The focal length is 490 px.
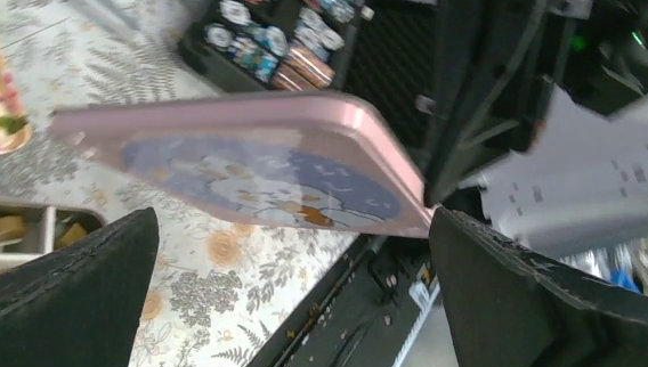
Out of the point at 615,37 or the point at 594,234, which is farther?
the point at 594,234

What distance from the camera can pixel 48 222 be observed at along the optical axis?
1.425ft

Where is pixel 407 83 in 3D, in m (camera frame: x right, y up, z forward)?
(0.128, 0.154, 0.754)

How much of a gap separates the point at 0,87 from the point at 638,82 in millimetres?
531

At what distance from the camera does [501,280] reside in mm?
100

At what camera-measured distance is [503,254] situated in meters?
0.10

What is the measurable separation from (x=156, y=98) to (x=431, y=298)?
47.8cm

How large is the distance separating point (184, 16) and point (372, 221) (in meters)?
0.45

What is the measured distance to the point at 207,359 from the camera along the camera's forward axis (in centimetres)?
48.9

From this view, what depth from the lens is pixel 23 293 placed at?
3.19 inches

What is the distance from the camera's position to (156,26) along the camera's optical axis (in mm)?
589

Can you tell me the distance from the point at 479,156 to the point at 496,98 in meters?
0.04

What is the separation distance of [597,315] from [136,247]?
0.344ft

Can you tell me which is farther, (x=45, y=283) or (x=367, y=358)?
(x=367, y=358)

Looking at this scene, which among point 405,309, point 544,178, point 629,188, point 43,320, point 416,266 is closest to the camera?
point 43,320

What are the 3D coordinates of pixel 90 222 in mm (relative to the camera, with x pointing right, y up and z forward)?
(-223, -38, 459)

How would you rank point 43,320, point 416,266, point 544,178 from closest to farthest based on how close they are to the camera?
1. point 43,320
2. point 544,178
3. point 416,266

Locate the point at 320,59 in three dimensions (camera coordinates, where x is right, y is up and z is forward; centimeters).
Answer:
(-0.6, 17.3, 68.0)

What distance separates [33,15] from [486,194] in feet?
1.84

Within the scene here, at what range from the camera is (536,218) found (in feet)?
1.94

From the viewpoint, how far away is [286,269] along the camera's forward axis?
59.2 cm

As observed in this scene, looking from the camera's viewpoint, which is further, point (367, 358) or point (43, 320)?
point (367, 358)

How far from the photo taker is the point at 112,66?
1.742 feet
